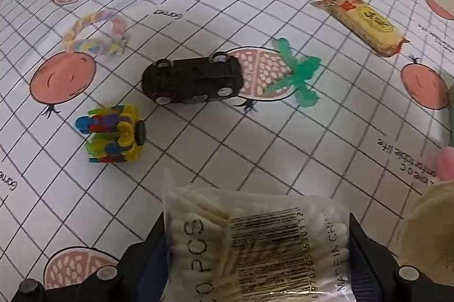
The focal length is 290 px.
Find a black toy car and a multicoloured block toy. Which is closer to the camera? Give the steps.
Black toy car: at (187, 79), depth ~ 19.6 cm
Multicoloured block toy: at (115, 129), depth ~ 16.4 cm
Depths: 16.4 < 19.6
Answer: multicoloured block toy
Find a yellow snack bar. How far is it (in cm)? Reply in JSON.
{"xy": [353, 12], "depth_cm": 26.0}
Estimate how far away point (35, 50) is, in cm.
22.0
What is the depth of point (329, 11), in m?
0.290
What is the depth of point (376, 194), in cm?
20.6
